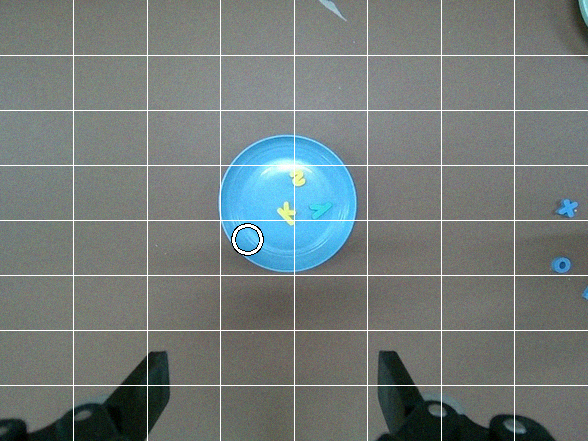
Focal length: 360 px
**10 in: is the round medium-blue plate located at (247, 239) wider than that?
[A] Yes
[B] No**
B

